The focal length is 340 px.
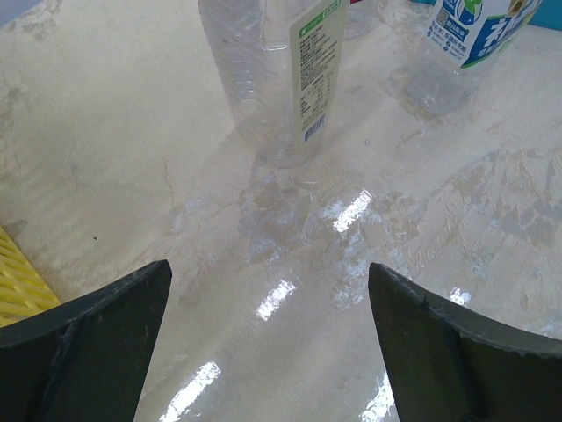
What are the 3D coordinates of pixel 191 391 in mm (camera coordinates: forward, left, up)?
(265, 74, -138)

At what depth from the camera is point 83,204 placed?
1.069 feet

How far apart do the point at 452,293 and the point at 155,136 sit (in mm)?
319

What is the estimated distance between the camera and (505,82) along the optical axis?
37.1 cm

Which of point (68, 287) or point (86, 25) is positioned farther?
point (86, 25)

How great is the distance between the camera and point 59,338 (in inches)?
2.90

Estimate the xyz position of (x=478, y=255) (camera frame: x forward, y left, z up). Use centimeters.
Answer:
(30.0, -16.9, -3.7)

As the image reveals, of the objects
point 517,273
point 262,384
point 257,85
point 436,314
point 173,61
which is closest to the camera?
point 436,314

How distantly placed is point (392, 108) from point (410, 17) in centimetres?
14.1

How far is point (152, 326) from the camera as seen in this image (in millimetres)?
126

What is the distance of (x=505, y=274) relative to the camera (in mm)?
293

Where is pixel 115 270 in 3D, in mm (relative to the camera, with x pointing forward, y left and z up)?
(302, 152, -50)

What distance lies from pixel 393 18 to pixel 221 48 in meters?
0.282

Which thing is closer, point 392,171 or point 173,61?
point 392,171

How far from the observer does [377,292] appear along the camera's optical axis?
13.6 centimetres

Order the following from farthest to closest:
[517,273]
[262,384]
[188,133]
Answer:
[188,133] > [517,273] > [262,384]

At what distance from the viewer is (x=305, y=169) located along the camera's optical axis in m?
0.335

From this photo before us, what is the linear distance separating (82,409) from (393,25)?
45.8cm

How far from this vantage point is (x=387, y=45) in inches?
15.48

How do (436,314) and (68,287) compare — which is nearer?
(436,314)

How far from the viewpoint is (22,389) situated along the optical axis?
0.212ft

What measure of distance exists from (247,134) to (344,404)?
0.809 feet
